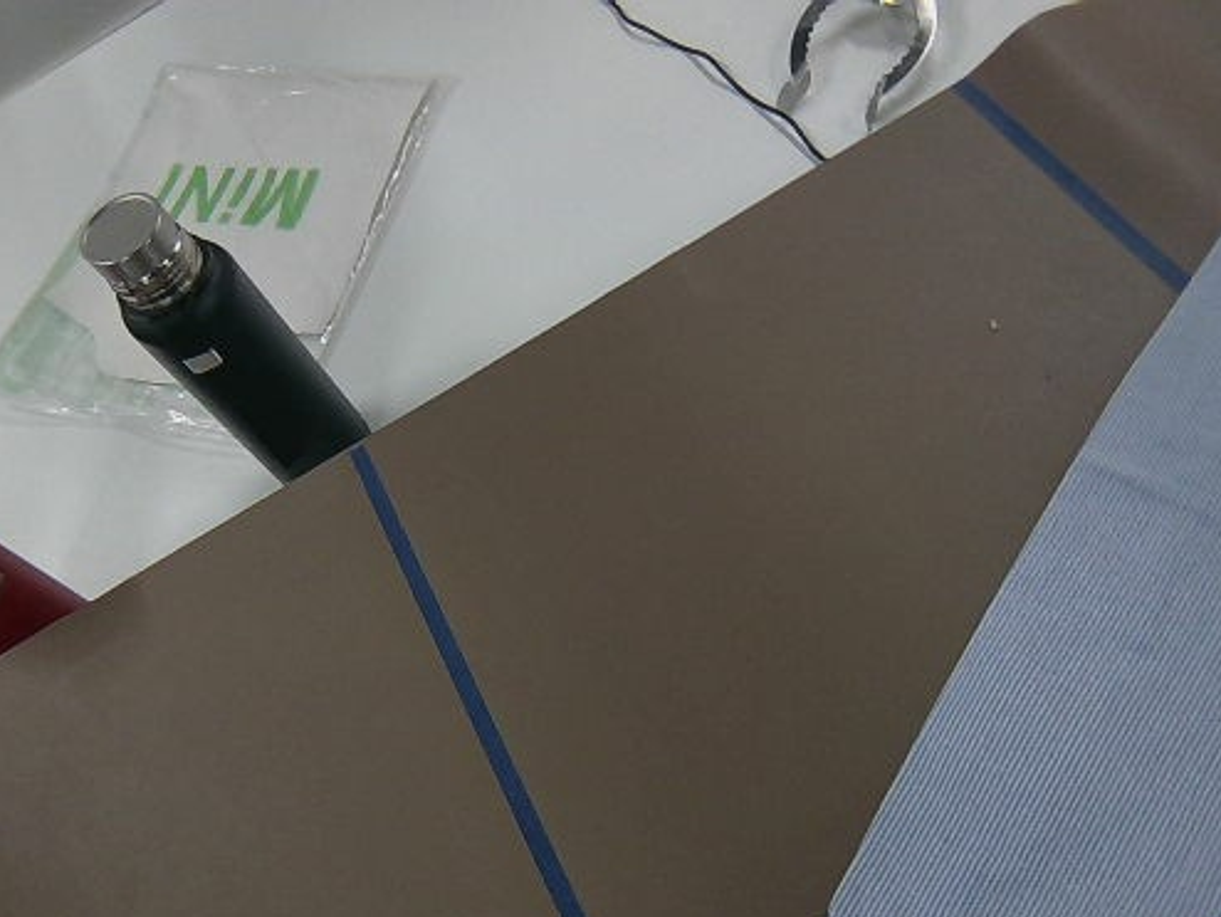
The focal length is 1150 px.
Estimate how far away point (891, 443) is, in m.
0.567
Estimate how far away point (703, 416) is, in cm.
60.2
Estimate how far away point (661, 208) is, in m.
0.806
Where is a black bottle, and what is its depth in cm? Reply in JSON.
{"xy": [189, 302], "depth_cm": 60.7}
